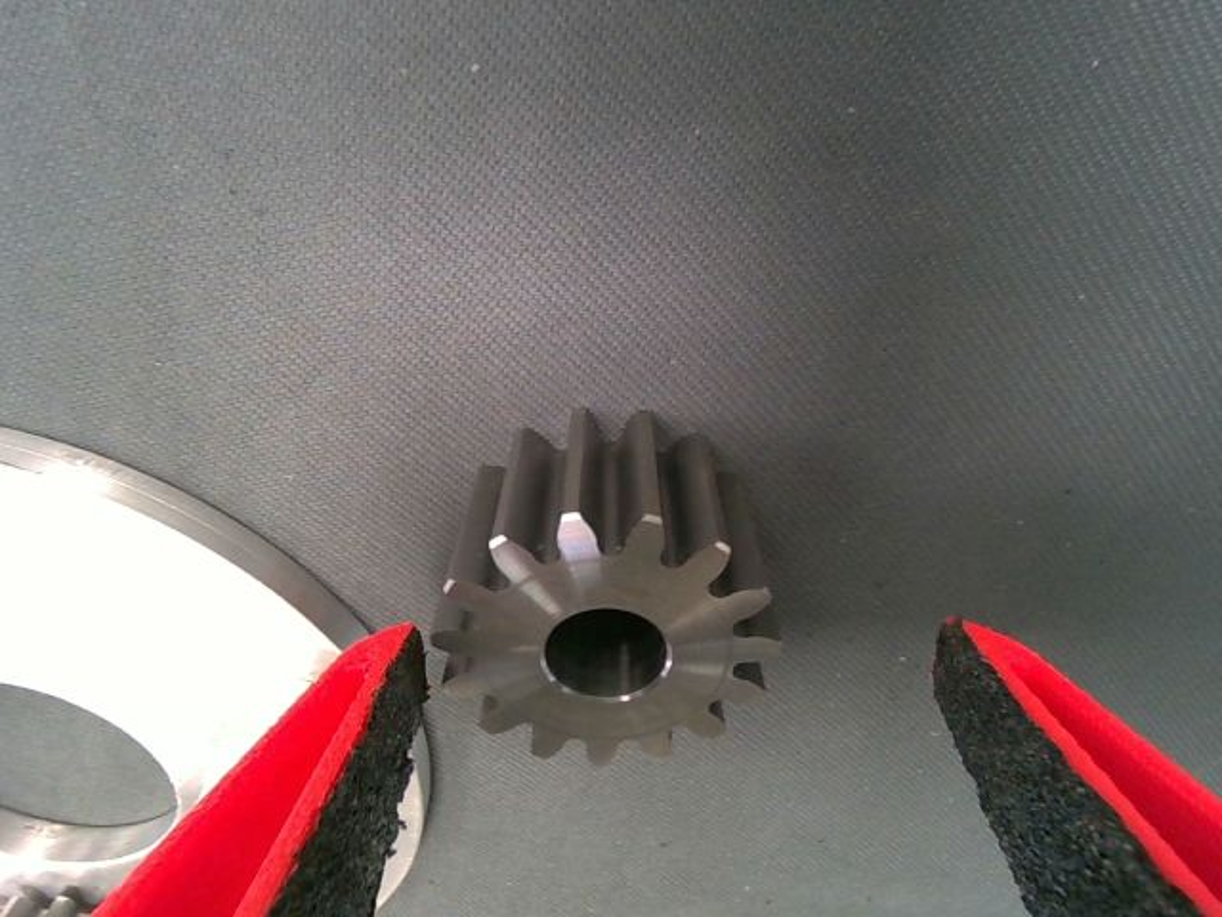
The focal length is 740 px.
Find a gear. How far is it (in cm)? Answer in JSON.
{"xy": [569, 654], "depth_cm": 9.3}
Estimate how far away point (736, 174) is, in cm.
8.2
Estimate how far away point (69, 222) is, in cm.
8.4
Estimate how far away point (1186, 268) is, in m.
0.09
